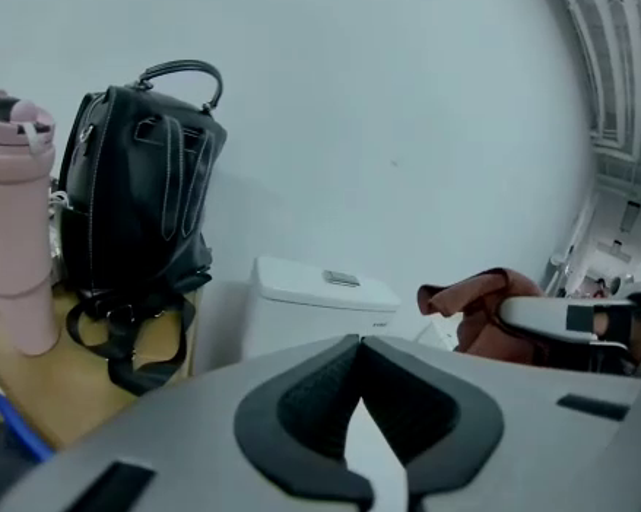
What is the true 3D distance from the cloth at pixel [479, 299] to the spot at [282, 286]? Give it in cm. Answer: 31.6
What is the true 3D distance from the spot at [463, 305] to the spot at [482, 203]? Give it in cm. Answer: 86.0
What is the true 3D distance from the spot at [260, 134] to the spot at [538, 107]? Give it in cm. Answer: 132.2
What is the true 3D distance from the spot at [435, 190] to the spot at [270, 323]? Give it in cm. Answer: 64.0
